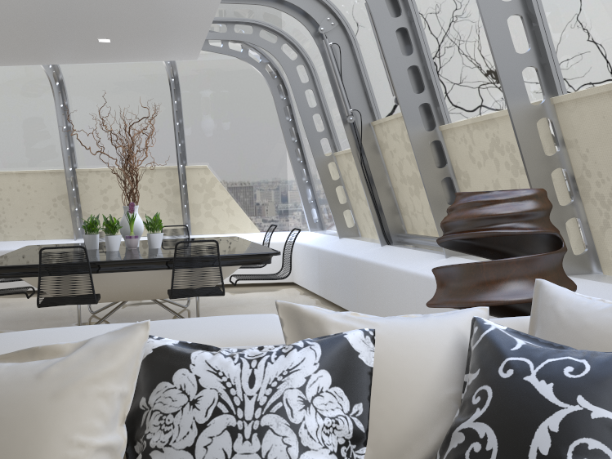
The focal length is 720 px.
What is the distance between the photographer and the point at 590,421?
1.39 meters

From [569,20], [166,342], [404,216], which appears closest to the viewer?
[166,342]

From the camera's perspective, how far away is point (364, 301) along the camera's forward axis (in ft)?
22.5

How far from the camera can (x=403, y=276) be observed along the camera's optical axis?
19.0 feet

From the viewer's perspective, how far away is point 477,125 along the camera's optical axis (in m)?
4.89

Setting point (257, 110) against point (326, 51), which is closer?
point (326, 51)

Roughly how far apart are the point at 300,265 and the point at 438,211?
4.21 metres

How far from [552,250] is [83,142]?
818 centimetres

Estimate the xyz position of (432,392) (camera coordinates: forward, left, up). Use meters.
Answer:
(1.70, -0.30, -0.38)

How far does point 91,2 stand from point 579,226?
4268 mm

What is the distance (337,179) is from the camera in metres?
8.56

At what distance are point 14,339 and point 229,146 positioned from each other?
8254mm

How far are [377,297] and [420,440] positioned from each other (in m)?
4.82

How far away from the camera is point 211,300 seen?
886 cm

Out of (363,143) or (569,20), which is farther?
(363,143)

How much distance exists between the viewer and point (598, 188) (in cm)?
384

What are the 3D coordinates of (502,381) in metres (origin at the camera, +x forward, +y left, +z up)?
(1.54, -0.42, -0.33)

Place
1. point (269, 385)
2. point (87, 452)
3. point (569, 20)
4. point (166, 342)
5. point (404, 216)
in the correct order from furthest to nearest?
point (404, 216) > point (569, 20) > point (166, 342) > point (269, 385) > point (87, 452)

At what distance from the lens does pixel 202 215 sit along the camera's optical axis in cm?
1046

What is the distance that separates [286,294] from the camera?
9.21m

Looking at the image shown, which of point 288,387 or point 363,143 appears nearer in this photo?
point 288,387

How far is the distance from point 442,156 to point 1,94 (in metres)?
6.93

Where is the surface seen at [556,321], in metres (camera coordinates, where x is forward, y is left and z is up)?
(1.86, -0.65, -0.24)
